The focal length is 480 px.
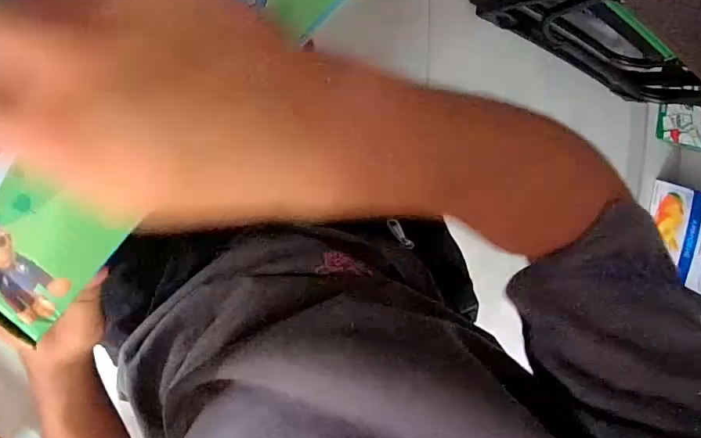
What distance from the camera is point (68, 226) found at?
0.599 ft

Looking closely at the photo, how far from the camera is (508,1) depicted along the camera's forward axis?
90.4 centimetres

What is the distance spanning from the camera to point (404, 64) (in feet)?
3.532

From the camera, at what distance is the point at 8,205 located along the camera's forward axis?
0.552 feet

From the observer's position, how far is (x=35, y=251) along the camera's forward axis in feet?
0.583

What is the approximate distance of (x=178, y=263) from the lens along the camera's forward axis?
0.418 meters
